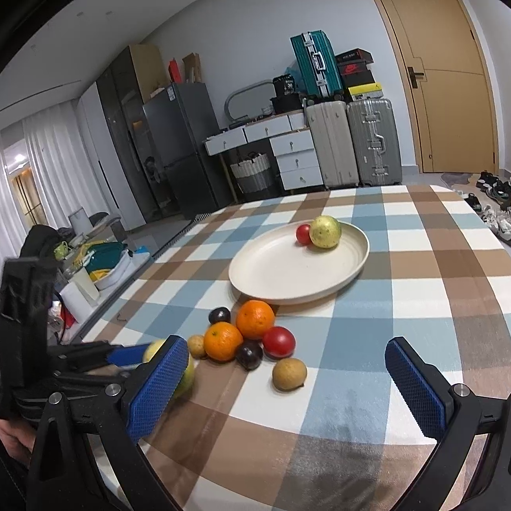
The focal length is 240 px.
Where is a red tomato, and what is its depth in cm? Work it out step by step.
Position in the image: (278, 341)
Edge pixels: (262, 342), (295, 342)
Apparent span = 295 − 262 = 33 px
Actual span ≈ 3.1 cm
Depth = focal length × actual span ÷ apparent span = 240 × 3.1 ÷ 33 = 22.5 cm
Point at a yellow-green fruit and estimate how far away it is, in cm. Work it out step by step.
Position in the image: (324, 228)
Edge pixels: (325, 215), (325, 248)
Apparent span = 248 − 215 = 33 px
Actual span ≈ 4.7 cm
Depth = focal length × actual span ÷ apparent span = 240 × 4.7 ÷ 33 = 34.2 cm
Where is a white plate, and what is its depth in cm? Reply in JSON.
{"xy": [276, 270], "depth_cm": 34.7}
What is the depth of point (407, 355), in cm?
8.9
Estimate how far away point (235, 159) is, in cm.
218.1
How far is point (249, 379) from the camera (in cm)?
21.1
